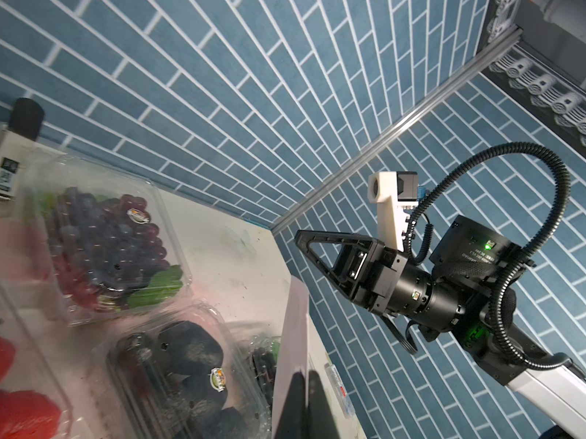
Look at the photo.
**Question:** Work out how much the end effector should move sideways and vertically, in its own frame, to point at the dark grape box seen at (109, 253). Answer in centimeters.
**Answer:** Left: 21.2 cm, down: 4.9 cm.

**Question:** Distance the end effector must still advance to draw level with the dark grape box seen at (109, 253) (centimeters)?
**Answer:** 16.8 cm.

